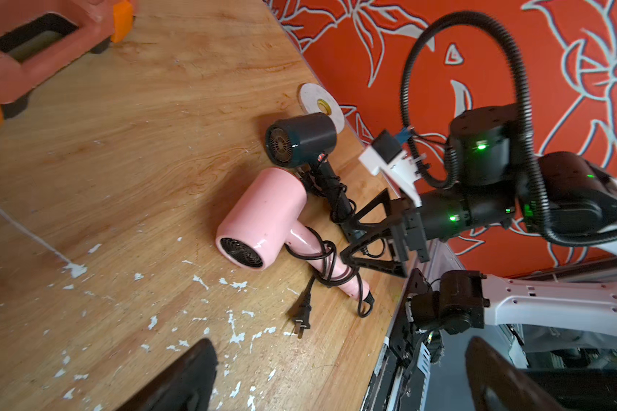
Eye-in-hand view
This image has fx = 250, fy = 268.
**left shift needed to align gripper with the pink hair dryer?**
Yes.

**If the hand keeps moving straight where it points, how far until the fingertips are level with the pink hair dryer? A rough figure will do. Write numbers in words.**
Seven inches.

